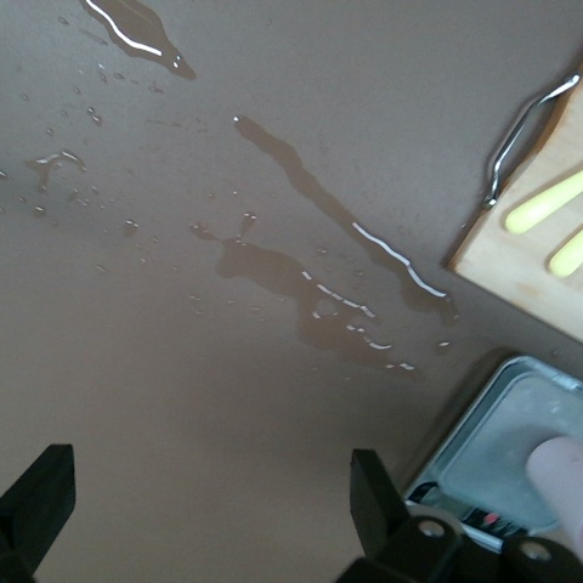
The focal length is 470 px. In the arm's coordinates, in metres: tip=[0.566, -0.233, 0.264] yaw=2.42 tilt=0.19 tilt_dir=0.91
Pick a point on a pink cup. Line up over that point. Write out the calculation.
Pink cup: pixel (581, 482)
Where the gripper would land: (227, 282)
Error right in the image ≈ 0.285 m
Error up in the image ≈ -0.150 m
Image right, in the arm's axes = (cos(yaw), sin(yaw)) = (cos(2.42), sin(2.42)) = (-0.751, 0.661)
Image up, in the arm's axes = (-sin(yaw), cos(yaw)) = (-0.661, -0.751)
Move = error right × image right + error up × image up = 0.285 × (-0.751, 0.661) + (-0.150) × (-0.661, -0.751) = (-0.115, 0.301) m
New position = tip + move = (0.566, -0.233) + (-0.115, 0.301) = (0.451, 0.068) m
Distance to move = √((-0.115)² + 0.301²) = 0.322 m
Lined up before moving (within 0.02 m)? 0.322 ≥ 0.02, so no
